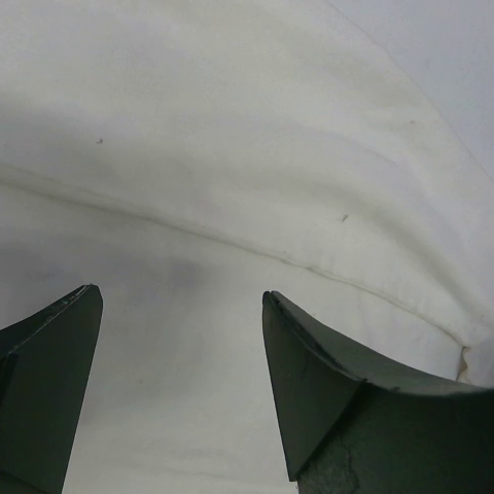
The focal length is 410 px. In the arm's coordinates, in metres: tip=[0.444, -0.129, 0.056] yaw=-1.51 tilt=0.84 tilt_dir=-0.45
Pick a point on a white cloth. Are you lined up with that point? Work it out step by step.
White cloth: pixel (197, 156)
Where the gripper would land if it went straight down: (142, 275)
Gap right in the image ≈ 0.026 m
Gap up in the image ≈ 0.054 m
Image right, in the arm's axes = (cos(yaw), sin(yaw)) = (cos(-1.51), sin(-1.51)) = (0.061, -0.998)
Image up, in the arm's axes = (-sin(yaw), cos(yaw)) = (0.998, 0.061)
Move = gap right * image right + gap up * image up = 0.026 * (0.061, -0.998) + 0.054 * (0.998, 0.061) = (0.055, -0.023) m
New position = tip + move = (0.444, -0.129) + (0.055, -0.023) = (0.499, -0.152) m
Distance to move = sqrt(0.055^2 + (-0.023)^2) = 0.060 m
Lined up (within 0.02 m)? 0.060 >= 0.02, so no
